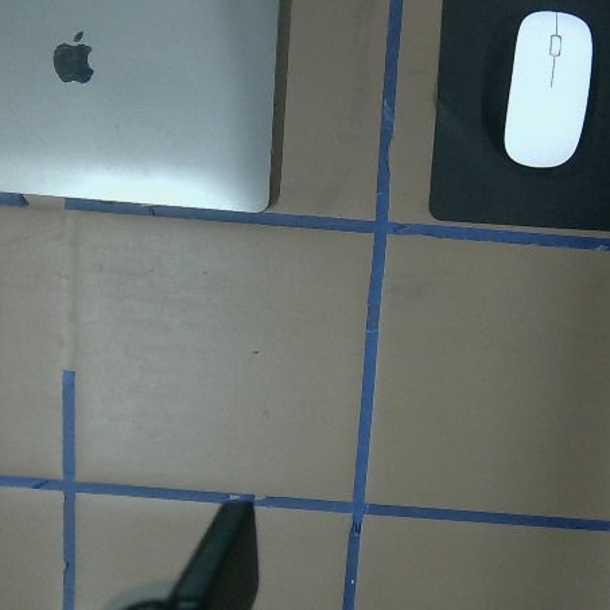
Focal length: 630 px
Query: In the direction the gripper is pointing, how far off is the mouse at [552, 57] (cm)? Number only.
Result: 32.2
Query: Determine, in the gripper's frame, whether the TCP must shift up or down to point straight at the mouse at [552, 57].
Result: up
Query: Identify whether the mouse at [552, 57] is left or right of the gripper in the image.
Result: right
